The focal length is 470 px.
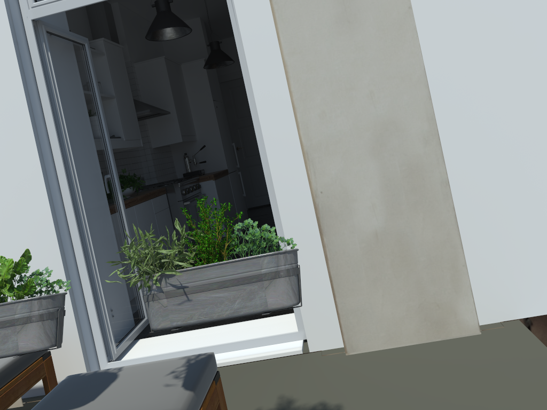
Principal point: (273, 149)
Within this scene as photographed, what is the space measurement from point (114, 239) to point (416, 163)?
7.36 m

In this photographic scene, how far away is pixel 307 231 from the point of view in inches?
93.4

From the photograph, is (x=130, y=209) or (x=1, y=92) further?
(x=130, y=209)

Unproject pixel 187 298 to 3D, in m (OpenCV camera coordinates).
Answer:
(-0.24, 0.42, 1.33)

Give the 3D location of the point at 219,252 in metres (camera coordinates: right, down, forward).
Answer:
(-0.16, 0.31, 1.42)

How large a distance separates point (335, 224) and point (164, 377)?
1.03 metres

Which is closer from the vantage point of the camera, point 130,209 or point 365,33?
point 365,33

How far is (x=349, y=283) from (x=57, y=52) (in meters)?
10.5

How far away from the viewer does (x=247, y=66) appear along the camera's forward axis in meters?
2.50

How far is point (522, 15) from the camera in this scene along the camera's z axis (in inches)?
87.4

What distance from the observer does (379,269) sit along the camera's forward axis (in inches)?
88.5

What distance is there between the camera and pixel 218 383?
172cm

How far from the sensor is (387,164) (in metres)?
2.23

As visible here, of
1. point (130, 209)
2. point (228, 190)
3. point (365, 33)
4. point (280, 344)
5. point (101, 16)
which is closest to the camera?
point (365, 33)

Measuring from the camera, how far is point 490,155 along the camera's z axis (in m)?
2.26

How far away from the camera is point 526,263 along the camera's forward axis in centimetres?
226

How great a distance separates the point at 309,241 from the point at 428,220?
0.58m

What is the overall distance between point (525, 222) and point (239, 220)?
435cm

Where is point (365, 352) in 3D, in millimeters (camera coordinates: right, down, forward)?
(444, 983, 2269)

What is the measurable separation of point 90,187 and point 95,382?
8.47 m

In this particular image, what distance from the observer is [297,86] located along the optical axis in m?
2.26

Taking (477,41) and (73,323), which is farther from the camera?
(73,323)

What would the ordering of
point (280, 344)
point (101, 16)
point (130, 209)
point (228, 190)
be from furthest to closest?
point (228, 190)
point (101, 16)
point (130, 209)
point (280, 344)
